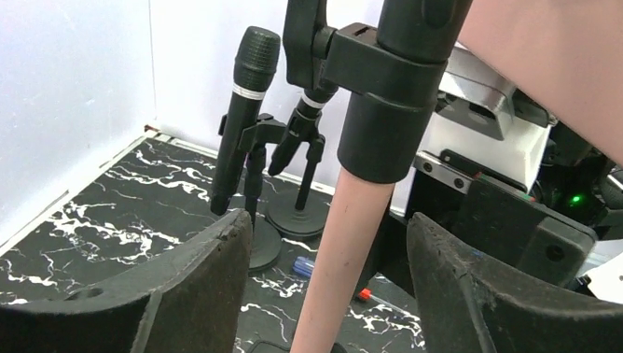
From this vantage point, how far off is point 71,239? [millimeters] around 586 mm
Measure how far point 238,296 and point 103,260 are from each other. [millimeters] around 515 mm
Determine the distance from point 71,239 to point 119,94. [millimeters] around 277 mm
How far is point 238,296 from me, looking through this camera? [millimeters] around 131 mm
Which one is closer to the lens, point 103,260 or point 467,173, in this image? point 467,173
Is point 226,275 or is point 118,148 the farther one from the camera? point 118,148
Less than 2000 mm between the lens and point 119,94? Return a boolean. true
